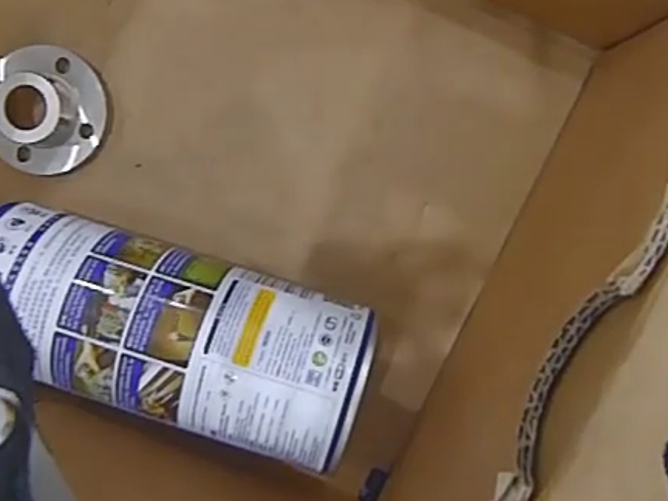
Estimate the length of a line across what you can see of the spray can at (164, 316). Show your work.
Actual size ≈ 6.1 cm
Edge pixels: (133, 413), (186, 250)
Size in pixels = √((186 - 133)² + (413 - 250)²) = 171 px
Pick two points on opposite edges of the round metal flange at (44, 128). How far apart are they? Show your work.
Actual size ≈ 5.5 cm
Edge pixels: (44, 45), (44, 175)
Size in pixels = 175 - 45 = 130 px
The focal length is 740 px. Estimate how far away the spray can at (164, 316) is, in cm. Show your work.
Depth = focal length · actual size / size in pixels = 740 · 6.1 / 171 = 26.4 cm
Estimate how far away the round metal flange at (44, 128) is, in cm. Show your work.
Depth = focal length · actual size / size in pixels = 740 · 5.5 / 130 = 31.3 cm
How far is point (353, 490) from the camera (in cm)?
32.0
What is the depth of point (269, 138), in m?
0.316
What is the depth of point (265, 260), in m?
0.319
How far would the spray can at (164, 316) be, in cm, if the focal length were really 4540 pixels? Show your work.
Depth = focal length · actual size / size in pixels = 4540 · 6.1 / 171 = 162.0 cm
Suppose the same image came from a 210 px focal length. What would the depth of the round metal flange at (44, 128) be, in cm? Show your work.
Depth = focal length · actual size / size in pixels = 210 · 5.5 / 130 = 8.9 cm
